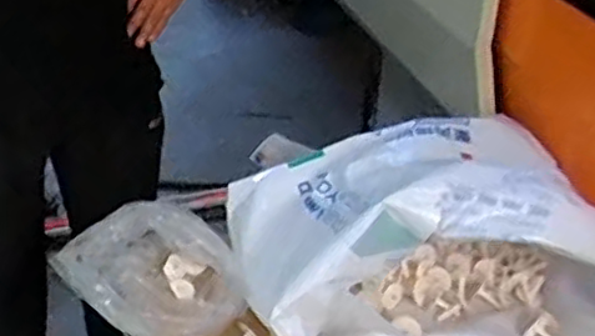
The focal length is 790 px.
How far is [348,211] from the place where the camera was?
0.808 m

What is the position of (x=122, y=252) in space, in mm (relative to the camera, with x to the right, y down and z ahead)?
(-206, 100, 913)

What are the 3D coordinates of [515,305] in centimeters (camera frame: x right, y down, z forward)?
(26.2, 16.5, 97.8)

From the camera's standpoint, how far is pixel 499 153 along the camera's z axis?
3.223ft

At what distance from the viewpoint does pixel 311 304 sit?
2.786ft

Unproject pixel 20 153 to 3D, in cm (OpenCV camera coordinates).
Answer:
(-52.1, -2.8, 143.8)

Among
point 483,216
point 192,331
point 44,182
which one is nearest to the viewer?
point 483,216

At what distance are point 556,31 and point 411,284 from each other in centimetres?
35.3

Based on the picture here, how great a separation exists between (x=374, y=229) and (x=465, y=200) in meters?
0.097

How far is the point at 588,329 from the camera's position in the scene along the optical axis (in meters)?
0.909

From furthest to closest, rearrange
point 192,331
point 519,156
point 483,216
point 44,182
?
1. point 44,182
2. point 519,156
3. point 192,331
4. point 483,216

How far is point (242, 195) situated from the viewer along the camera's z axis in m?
1.006

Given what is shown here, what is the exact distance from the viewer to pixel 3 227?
1484mm

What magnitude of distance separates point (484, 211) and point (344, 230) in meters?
0.137

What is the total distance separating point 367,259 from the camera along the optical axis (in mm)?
786

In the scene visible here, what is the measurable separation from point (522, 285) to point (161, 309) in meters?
0.446

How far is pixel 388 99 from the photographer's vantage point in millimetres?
1882

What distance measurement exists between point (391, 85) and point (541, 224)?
42.40 inches

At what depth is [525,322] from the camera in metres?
0.955

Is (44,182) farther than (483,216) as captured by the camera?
Yes

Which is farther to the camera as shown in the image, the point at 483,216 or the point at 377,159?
the point at 377,159

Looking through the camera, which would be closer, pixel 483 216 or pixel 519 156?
pixel 483 216

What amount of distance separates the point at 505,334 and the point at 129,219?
18.14 inches
